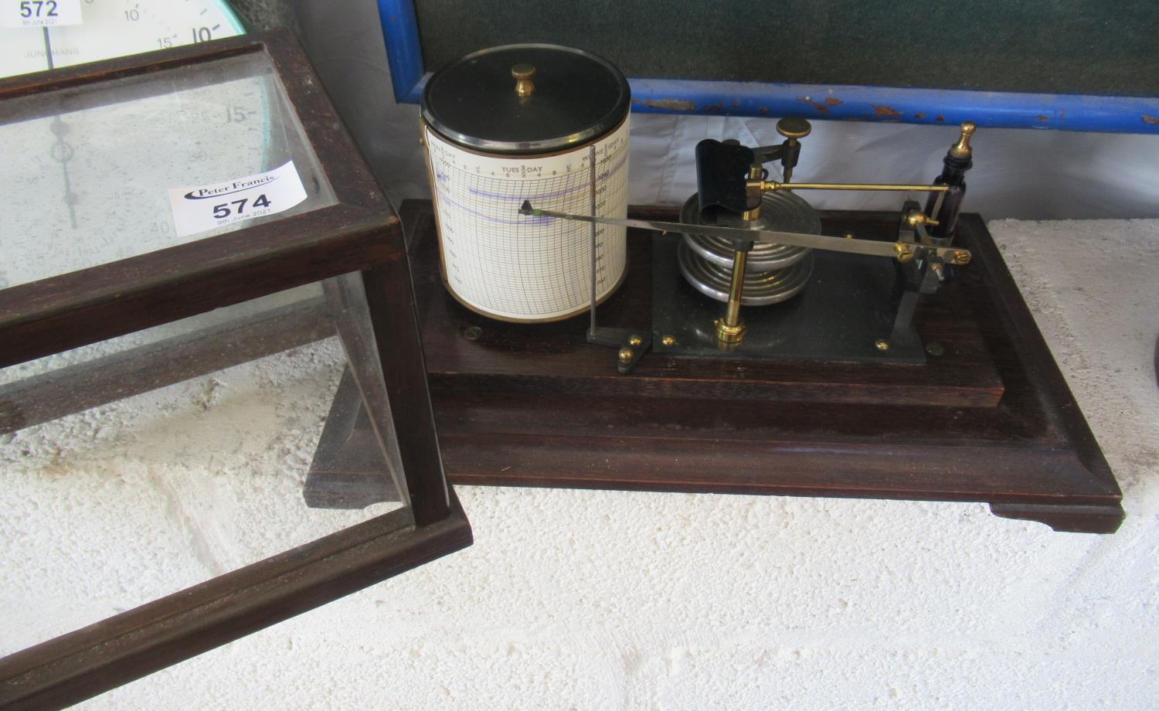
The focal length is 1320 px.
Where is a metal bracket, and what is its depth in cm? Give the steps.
Pixel: (610, 334)
Opposite edges: (589, 148), (626, 372)
Apparent size = √((626 − 589)² + (372 − 148)²) = 227 px
Actual size ≈ 10.4 cm
Depth = focal length × actual size / apparent size = 1320 × 10.4 / 227 = 60.5 cm
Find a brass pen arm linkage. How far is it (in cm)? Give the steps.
Pixel: (773, 236)
Opposite edges: (519, 211), (968, 256)
Apparent size = √((968 − 519)² + (256 − 211)²) = 451 px
Actual size ≈ 19.2 cm
Depth = focal length × actual size / apparent size = 1320 × 19.2 / 451 = 56.2 cm
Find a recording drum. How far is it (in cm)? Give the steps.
Pixel: (535, 162)
Opposite edges: (524, 44), (531, 320)
Apparent size = √((531 − 524)² + (320 − 44)²) = 276 px
Actual size ≈ 12.0 cm
Depth = focal length × actual size / apparent size = 1320 × 12.0 / 276 = 57.4 cm
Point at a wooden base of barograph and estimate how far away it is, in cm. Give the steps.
Pixel: (769, 404)
Opposite edges: (351, 392), (1087, 427)
Apparent size = √((1087 − 351)² + (427 − 392)²) = 737 px
Actual size ≈ 33.6 cm
Depth = focal length × actual size / apparent size = 1320 × 33.6 / 737 = 60.2 cm
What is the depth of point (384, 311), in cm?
47.5
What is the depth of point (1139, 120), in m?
0.638
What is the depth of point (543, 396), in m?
0.614
